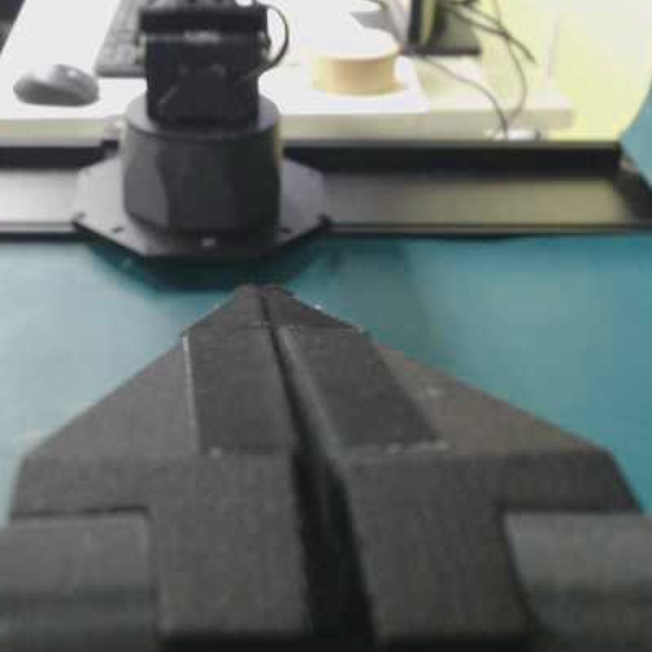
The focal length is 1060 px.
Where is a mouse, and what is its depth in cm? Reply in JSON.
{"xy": [61, 83], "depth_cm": 98.5}
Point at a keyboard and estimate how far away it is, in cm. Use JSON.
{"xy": [118, 31], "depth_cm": 115.6}
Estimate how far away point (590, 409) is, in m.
0.52
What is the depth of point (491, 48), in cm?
114.4
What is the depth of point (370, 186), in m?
0.75
